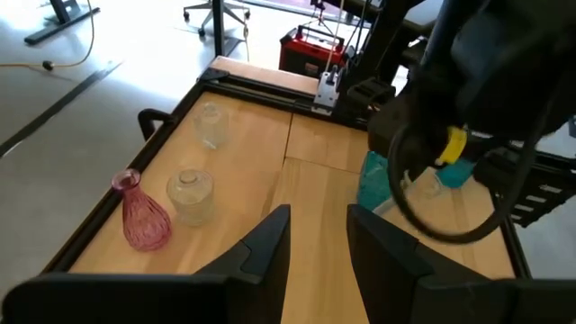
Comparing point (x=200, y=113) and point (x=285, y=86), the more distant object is point (x=285, y=86).
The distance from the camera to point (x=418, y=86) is 254 mm.
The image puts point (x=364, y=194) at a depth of 476 mm.
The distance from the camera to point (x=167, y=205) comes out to 515 mm.
